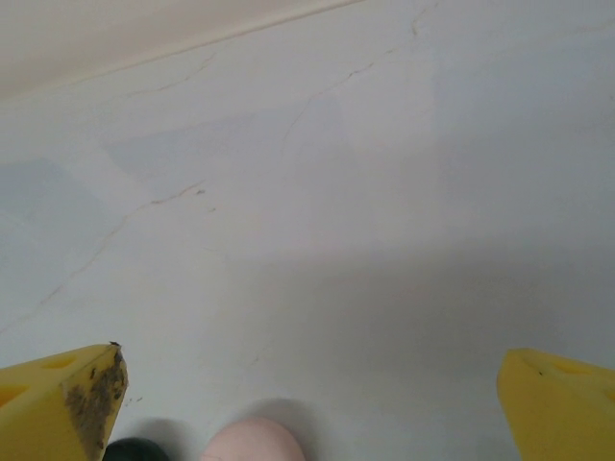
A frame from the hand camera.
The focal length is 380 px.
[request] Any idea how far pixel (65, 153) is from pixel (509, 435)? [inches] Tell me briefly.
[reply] Taking depth into account, pixel (65, 153) and pixel (509, 435) are 18in apart.
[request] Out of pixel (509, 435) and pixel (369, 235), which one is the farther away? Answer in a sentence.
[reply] In terms of distance to the camera, between pixel (509, 435) and pixel (369, 235) the larger belongs to pixel (369, 235).
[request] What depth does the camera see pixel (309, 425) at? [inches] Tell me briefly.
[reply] From the lens, pixel (309, 425) is about 7in away.
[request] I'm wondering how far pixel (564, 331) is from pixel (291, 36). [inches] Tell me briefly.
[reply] The real-world distance between pixel (291, 36) and pixel (564, 331) is approximately 14in.
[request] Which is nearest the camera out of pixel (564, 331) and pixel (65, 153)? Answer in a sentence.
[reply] Of pixel (564, 331) and pixel (65, 153), the lower depth value goes to pixel (564, 331).
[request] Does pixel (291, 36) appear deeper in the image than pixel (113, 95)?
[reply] no
